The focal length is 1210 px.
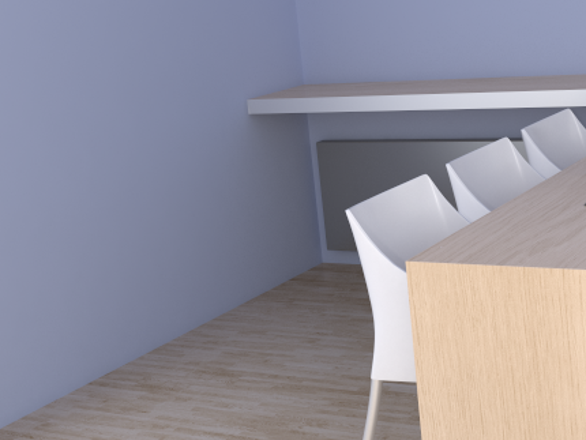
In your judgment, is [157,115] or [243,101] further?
[243,101]

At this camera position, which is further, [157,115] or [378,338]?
[157,115]

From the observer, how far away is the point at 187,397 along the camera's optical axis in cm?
409

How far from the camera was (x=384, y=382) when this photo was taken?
4019mm

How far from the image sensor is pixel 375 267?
2930 mm

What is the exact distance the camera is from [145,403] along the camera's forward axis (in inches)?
161

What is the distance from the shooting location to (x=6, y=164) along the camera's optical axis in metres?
3.99

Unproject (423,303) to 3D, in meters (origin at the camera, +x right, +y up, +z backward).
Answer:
(0.29, -0.19, -2.69)

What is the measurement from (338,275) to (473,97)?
47.7 inches

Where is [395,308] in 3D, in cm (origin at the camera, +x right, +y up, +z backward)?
(25, -21, -292)

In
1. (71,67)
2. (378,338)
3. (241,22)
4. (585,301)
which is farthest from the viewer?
(241,22)

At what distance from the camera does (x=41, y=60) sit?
4106 mm

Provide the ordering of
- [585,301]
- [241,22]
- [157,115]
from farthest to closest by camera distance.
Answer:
[241,22] > [157,115] > [585,301]

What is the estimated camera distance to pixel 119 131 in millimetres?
4447

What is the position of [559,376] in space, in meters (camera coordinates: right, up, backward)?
(0.57, -0.33, -2.56)

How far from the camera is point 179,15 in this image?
472cm

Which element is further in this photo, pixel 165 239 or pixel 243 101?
pixel 243 101

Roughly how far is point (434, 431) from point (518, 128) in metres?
2.46

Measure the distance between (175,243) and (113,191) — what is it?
412 mm

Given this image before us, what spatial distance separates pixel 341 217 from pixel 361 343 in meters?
1.13

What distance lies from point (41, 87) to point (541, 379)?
2.21m

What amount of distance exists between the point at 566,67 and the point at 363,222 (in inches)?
80.9

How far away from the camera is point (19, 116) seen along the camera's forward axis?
403cm
